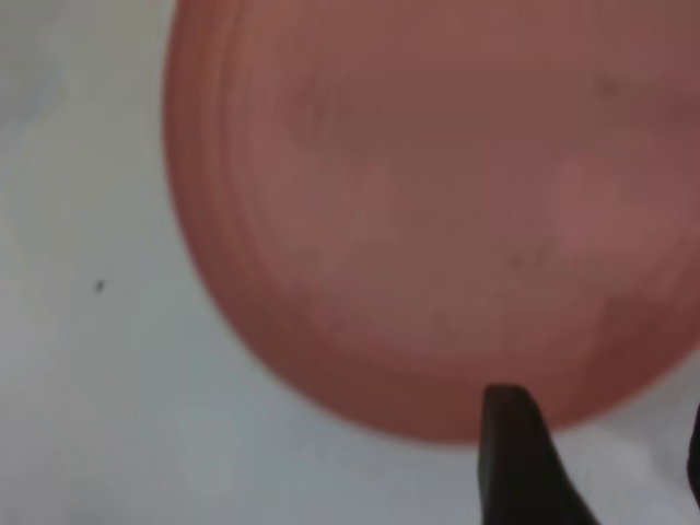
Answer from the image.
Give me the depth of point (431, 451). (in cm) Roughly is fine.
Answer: 23 cm.
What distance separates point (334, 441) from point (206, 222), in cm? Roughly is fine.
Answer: 10 cm.
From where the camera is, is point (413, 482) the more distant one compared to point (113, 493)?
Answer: No.
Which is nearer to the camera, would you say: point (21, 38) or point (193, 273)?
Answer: Point (193, 273).
